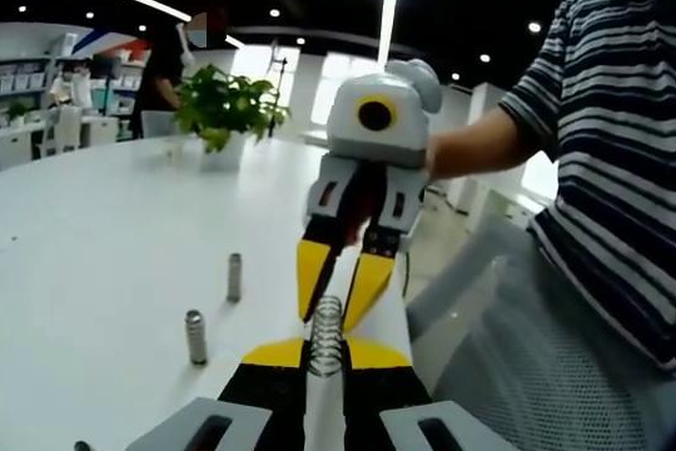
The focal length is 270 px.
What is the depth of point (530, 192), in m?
3.029
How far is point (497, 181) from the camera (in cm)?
337.2
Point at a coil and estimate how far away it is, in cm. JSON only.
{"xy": [328, 327], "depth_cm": 12.9}
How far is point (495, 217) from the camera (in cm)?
27.5
